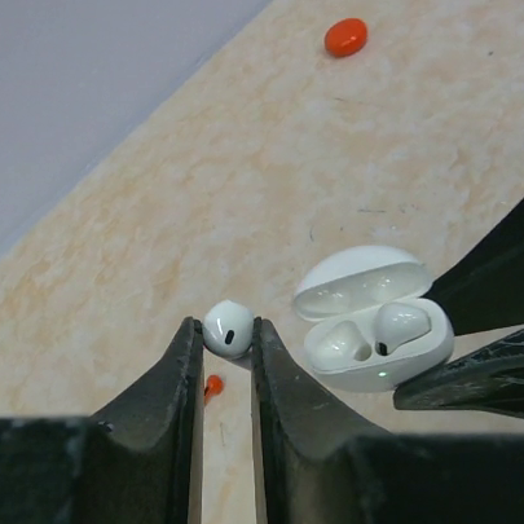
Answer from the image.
The true width of the white charging case at <343, 291> is 41 millimeters.
Of the white earbud at <228, 324> and the white charging case at <343, 291>, the one farther from the camera is the white charging case.
